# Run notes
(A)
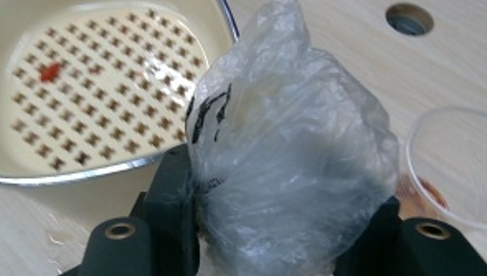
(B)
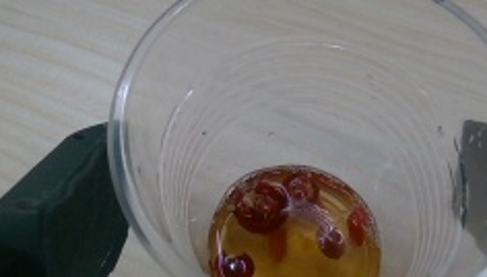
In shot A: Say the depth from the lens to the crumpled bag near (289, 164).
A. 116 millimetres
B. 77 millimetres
B. 77 millimetres
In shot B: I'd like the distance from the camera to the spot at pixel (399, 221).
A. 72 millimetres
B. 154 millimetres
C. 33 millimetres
B. 154 millimetres
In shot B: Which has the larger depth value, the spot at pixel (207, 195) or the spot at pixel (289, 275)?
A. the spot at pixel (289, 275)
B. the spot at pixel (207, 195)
B. the spot at pixel (207, 195)
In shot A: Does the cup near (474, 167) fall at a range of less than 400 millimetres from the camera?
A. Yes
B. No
A. Yes
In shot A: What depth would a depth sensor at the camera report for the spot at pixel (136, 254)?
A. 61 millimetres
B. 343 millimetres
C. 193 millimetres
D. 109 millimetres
A. 61 millimetres
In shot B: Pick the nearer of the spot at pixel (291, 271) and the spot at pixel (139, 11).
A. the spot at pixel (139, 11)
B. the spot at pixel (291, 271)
B. the spot at pixel (291, 271)
